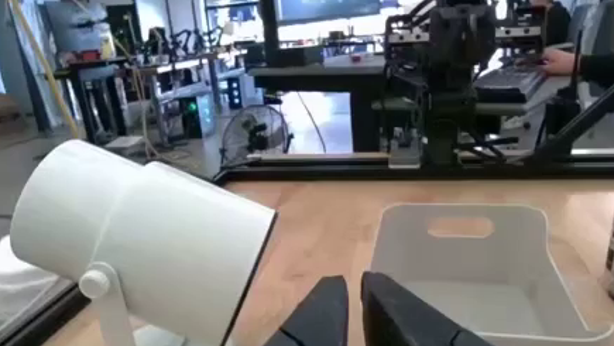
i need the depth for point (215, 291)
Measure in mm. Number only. 277
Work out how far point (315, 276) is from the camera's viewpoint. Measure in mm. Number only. 480
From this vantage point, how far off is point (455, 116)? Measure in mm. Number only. 720
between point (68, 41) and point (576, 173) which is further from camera point (68, 41)
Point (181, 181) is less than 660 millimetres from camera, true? yep
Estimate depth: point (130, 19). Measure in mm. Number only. 4435
